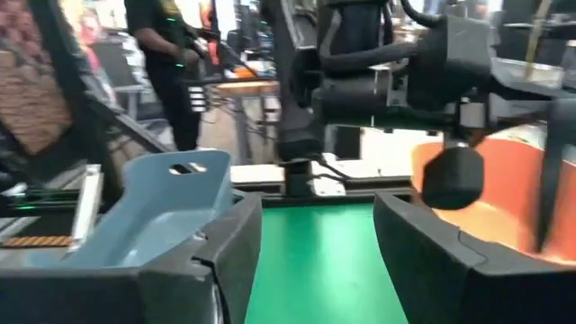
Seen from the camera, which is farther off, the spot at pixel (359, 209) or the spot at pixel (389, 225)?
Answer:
The spot at pixel (359, 209)
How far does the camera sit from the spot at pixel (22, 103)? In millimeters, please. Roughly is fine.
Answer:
2223 mm
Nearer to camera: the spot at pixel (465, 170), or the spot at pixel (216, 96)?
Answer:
The spot at pixel (465, 170)
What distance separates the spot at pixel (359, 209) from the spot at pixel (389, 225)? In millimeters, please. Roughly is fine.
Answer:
453 mm
